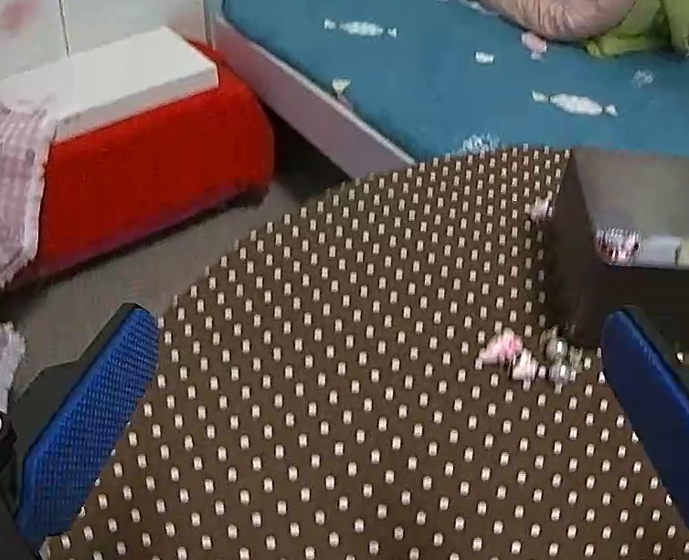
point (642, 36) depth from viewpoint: 1.125 m.
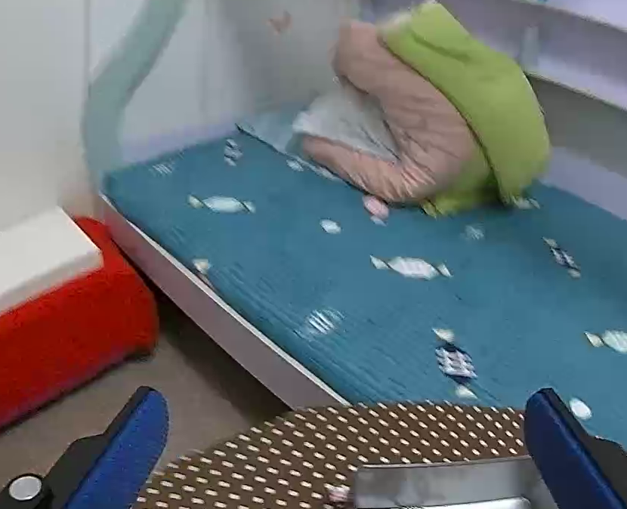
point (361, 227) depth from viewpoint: 1.147 m.
